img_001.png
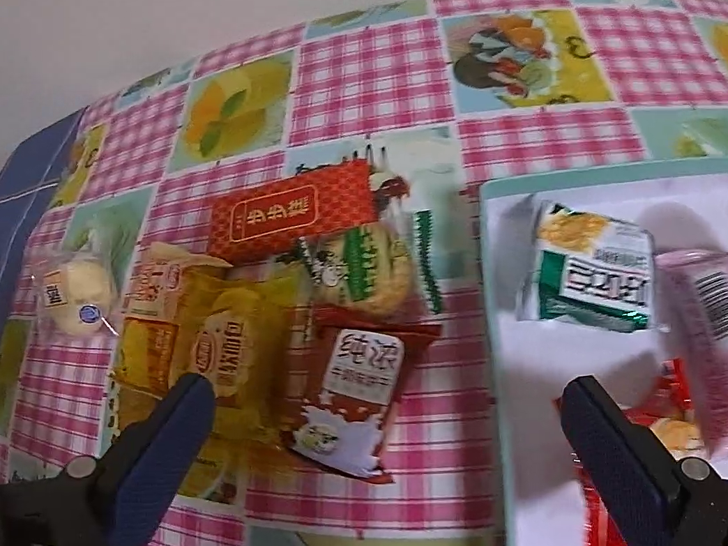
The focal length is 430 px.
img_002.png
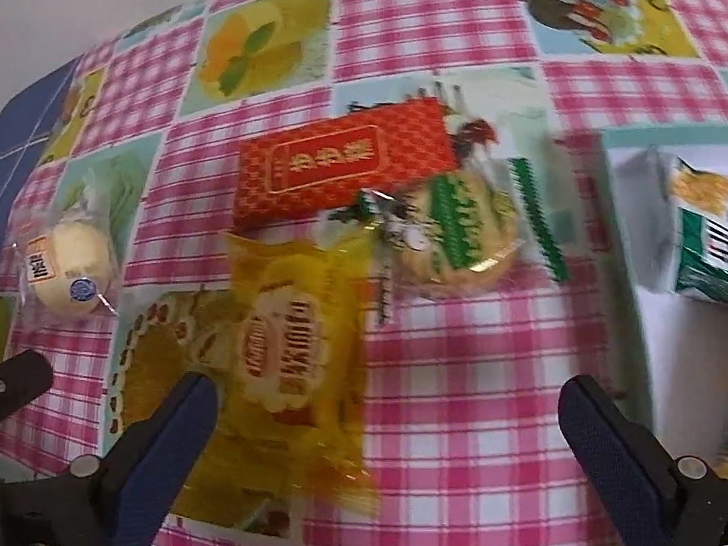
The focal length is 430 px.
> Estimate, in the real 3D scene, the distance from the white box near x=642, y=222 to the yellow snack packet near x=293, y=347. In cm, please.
I'd say 13.9 centimetres.
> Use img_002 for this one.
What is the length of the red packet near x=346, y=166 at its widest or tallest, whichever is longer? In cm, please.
Roughly 11.2 centimetres.
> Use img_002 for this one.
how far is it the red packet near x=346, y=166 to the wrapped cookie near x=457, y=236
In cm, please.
Straight line: 7.1 centimetres.
